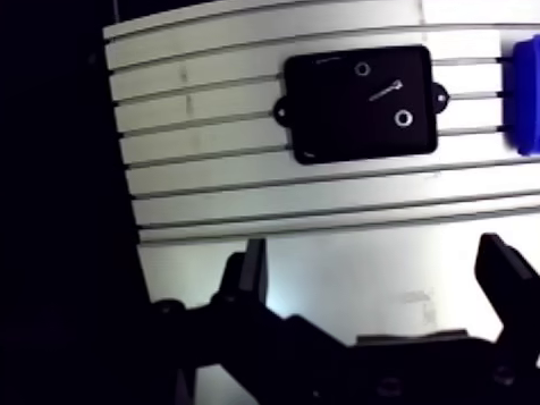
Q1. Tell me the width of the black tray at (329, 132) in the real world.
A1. approximately 14.9 centimeters

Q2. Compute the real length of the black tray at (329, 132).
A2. approximately 24.6 centimeters

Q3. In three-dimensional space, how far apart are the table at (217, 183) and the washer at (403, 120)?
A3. approximately 28.3 centimeters

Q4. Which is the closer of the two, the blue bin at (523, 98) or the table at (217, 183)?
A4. the blue bin

